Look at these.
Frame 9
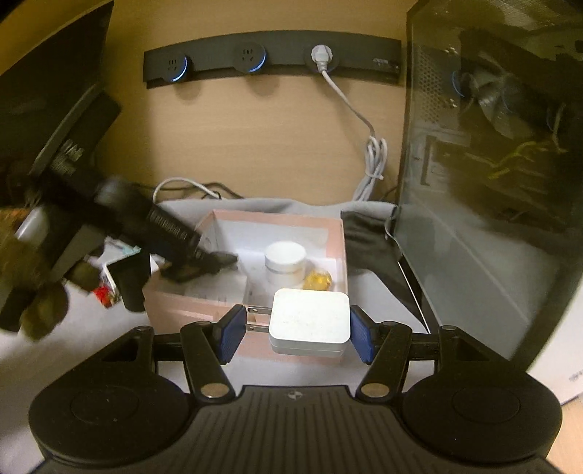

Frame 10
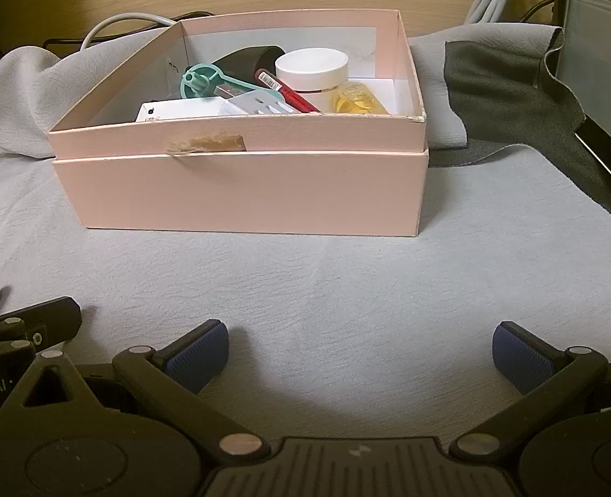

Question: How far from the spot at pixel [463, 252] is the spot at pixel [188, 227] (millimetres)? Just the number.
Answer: 143

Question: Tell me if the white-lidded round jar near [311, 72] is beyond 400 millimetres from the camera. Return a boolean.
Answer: False

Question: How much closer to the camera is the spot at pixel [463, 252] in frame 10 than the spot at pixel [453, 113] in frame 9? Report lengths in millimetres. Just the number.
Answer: 53

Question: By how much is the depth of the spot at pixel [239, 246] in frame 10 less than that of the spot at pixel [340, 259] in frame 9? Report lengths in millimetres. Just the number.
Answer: 125

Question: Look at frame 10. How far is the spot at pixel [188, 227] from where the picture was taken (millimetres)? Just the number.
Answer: 209

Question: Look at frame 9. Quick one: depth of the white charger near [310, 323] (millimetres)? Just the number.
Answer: 118

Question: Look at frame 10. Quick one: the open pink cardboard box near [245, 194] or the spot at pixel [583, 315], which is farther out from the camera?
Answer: open pink cardboard box near [245, 194]

